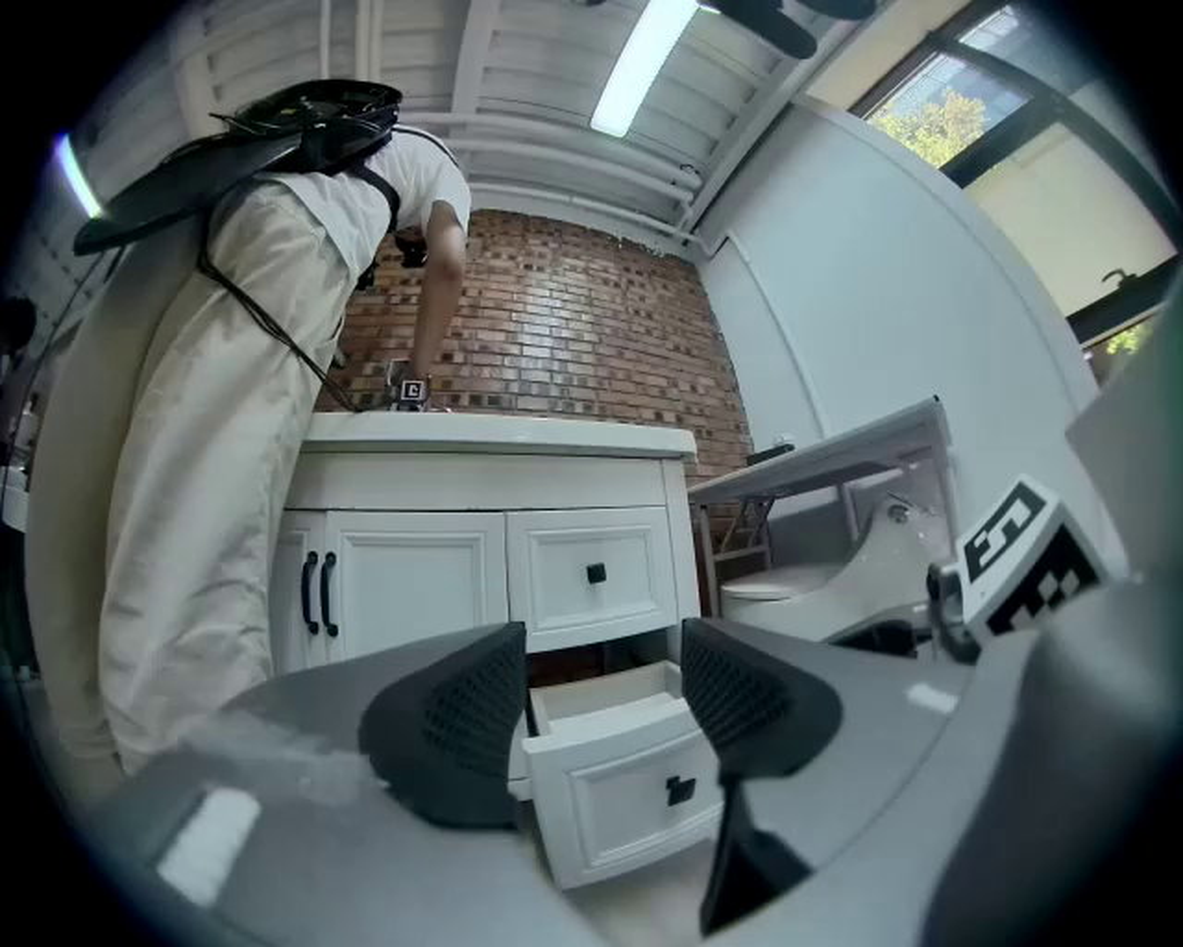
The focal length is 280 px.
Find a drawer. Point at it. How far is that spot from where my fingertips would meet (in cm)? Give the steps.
Where the fingertips would meet: pixel (613, 603), depth ≈ 11.0 cm
Drawer: pixel (588, 574), depth ≈ 42.4 cm
Ahead = object depth - fingertip depth = 42.4 - 11.0 = 31.4 cm
Right of the fingertips ≈ -1.7 cm
Down from the fingertips ≈ 10.2 cm
Distance = √(ahead² + right² + down²) = √(31.4² + (-1.7)² + 10.2²) = 33.1 cm
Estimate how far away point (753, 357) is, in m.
1.178
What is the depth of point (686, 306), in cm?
132.2
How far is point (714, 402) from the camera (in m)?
1.193
